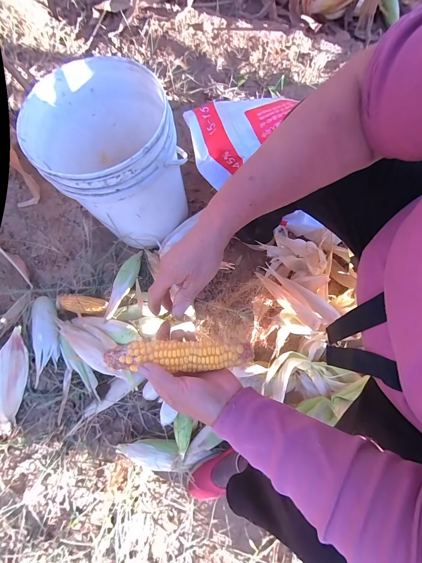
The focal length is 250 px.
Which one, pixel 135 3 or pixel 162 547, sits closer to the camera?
pixel 162 547

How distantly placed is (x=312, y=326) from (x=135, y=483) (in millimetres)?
629

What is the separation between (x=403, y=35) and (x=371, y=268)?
0.228m

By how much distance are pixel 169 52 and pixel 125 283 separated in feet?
2.865

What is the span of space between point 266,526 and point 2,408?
0.695m

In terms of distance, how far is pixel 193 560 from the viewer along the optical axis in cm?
66.4

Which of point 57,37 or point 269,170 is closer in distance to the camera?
point 269,170

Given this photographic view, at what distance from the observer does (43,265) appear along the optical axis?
2.659ft

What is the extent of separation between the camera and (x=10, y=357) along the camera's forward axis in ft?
2.207

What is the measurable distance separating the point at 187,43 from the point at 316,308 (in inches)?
41.31

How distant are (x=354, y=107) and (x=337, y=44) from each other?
105.7cm

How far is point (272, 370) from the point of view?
0.679 metres

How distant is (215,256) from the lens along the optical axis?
300 millimetres

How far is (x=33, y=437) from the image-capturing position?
0.683 m

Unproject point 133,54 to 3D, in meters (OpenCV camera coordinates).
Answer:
(-0.297, -0.870, 0.975)

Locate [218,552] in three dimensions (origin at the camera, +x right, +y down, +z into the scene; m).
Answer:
(0.021, 0.717, 0.673)

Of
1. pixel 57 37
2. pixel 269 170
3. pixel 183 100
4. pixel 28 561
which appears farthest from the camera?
pixel 57 37

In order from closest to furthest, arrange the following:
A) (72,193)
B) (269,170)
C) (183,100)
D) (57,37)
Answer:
(269,170) → (72,193) → (183,100) → (57,37)

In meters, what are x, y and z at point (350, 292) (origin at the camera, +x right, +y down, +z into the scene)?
(0.391, 0.030, 0.709)

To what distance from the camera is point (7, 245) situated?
80.7cm

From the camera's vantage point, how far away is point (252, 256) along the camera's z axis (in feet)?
2.542

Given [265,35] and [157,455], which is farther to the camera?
[265,35]

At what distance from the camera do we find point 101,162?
772 mm
